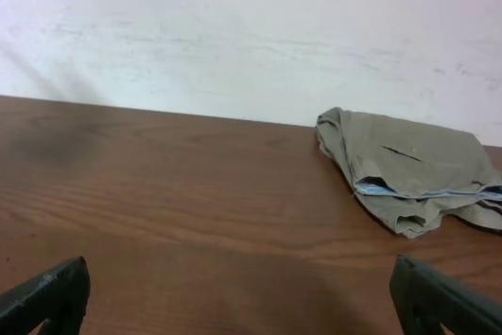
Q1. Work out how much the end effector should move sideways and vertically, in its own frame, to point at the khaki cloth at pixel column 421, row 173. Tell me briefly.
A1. Go 258 mm right and 115 mm down.

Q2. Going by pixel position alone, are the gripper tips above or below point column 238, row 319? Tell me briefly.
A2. In the 2D image, the gripper tips are above point column 238, row 319.

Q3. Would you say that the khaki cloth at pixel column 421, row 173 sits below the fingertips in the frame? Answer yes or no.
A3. No.

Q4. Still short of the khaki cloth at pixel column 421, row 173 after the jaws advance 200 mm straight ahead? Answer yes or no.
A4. Yes.

